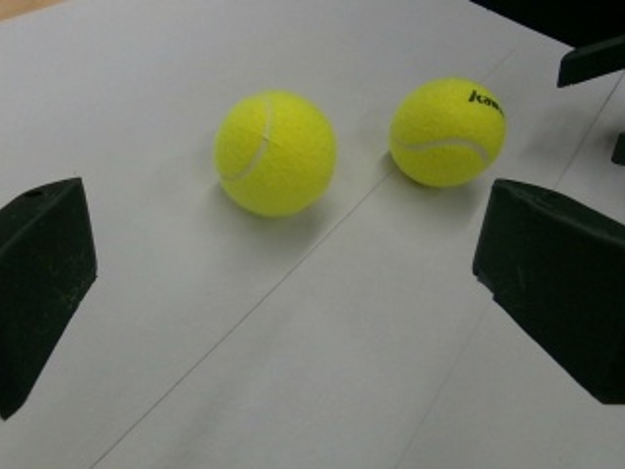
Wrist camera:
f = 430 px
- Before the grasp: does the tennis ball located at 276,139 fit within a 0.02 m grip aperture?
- No.
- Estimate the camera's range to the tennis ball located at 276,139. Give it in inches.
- 8 in or so.
